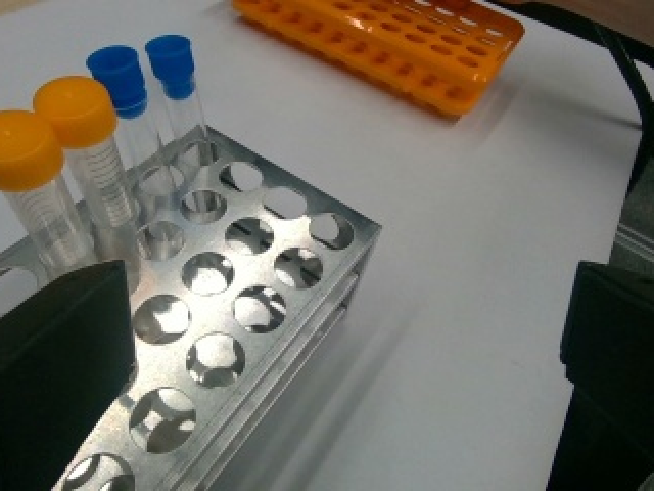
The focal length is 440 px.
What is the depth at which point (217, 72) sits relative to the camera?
1.172 ft

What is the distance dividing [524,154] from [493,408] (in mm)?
218

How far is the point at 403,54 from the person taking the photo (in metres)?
0.344

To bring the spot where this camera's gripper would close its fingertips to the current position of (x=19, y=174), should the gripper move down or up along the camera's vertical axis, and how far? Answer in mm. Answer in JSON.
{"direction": "up", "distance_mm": 25}

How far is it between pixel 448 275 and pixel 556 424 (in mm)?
95

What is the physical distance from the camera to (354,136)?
1.110 ft

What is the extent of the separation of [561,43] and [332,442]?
0.491m

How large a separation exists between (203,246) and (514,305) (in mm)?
193

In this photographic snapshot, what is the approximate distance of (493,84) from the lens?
16.41 inches

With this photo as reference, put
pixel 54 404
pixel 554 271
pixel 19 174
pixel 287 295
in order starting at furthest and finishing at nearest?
1. pixel 554 271
2. pixel 287 295
3. pixel 19 174
4. pixel 54 404

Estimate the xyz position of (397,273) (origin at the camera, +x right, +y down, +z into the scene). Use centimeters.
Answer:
(4.2, 1.7, 26.8)

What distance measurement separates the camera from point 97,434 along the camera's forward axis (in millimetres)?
120

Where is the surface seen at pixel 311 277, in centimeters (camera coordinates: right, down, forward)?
(-0.6, 1.2, 16.8)

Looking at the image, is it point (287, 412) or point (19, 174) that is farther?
point (287, 412)

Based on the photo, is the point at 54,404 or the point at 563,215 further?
the point at 563,215

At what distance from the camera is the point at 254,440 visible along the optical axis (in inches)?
7.75

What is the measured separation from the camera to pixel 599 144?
15.25 inches

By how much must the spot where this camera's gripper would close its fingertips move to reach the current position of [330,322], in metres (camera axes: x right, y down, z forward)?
(-0.004, 0.032, 0.113)

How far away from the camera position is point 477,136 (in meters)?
0.365

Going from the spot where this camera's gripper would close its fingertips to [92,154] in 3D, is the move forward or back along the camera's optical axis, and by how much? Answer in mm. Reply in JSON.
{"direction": "forward", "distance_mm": 18}

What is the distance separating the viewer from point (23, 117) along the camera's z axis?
4.51 inches

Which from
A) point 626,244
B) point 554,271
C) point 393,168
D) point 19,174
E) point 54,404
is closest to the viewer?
point 54,404

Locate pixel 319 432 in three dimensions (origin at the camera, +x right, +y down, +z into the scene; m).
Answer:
(-0.004, 0.087, 0.205)

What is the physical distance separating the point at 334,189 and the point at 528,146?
0.586 ft

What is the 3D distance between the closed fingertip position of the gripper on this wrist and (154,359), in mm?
70

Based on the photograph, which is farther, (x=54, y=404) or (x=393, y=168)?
(x=393, y=168)

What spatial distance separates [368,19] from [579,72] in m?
0.244
